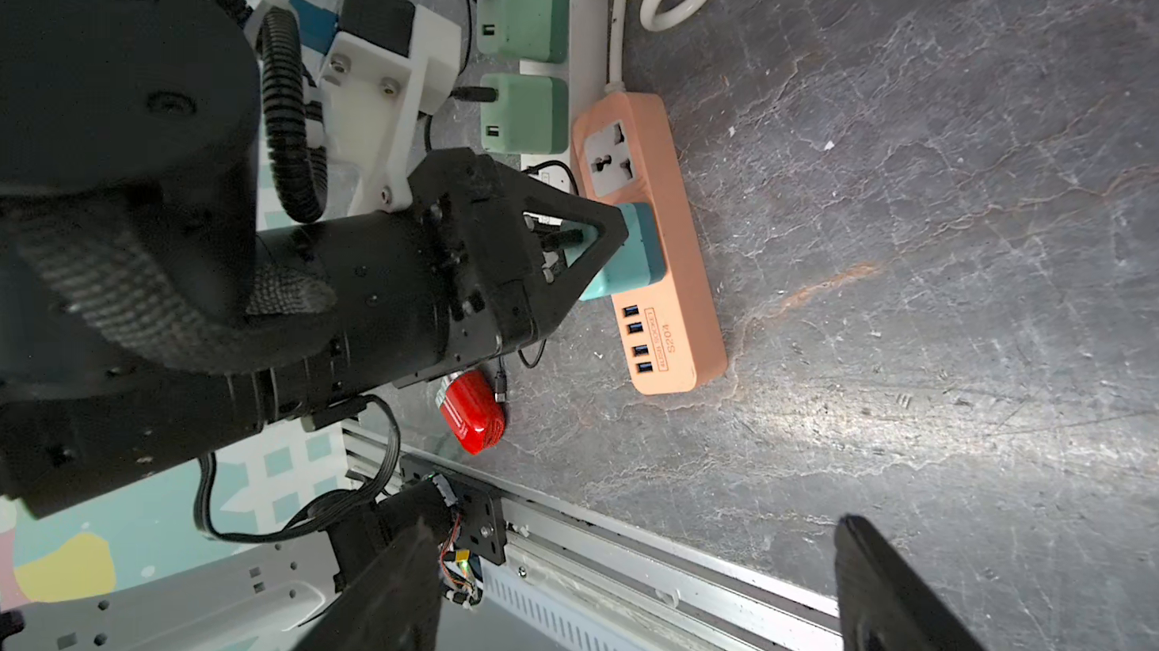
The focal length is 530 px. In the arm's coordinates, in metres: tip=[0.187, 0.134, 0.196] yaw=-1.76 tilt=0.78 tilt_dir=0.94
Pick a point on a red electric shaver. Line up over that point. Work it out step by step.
Red electric shaver: at (474, 418)
Where the gripper would land: (920, 341)
Error right in the picture ≈ -0.332 m
Error up in the picture ≈ -0.125 m
Picture right, in the arm's axes = (cos(yaw), sin(yaw)) = (cos(-1.76), sin(-1.76)) = (-0.188, -0.982)
Picture up, in the arm's axes = (-sin(yaw), cos(yaw)) = (0.982, -0.188)
Move = error right × picture right + error up × picture up = -0.332 × (-0.188, -0.982) + (-0.125) × (0.982, -0.188) = (-0.060, 0.350) m
New position = tip + move = (0.187, 0.134) + (-0.060, 0.350) = (0.127, 0.484) m
Distance to move = √((-0.060)² + 0.350²) = 0.355 m
Already lined up (within 0.02 m)? 0.355 ≥ 0.02, so no
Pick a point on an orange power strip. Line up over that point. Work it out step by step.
Orange power strip: at (671, 305)
Where the gripper would land: (920, 341)
Error right in the picture ≈ -0.115 m
Error up in the picture ≈ 0.003 m
Picture right, in the arm's axes = (cos(yaw), sin(yaw)) = (cos(-1.76), sin(-1.76)) = (-0.188, -0.982)
Picture up, in the arm's axes = (-sin(yaw), cos(yaw)) = (0.982, -0.188)
Move = error right × picture right + error up × picture up = -0.115 × (-0.188, -0.982) + 0.003 × (0.982, -0.188) = (0.025, 0.112) m
New position = tip + move = (0.187, 0.134) + (0.025, 0.112) = (0.212, 0.246) m
Distance to move = √(0.025² + 0.112²) = 0.115 m
Already lined up (within 0.02 m)? 0.115 ≥ 0.02, so no
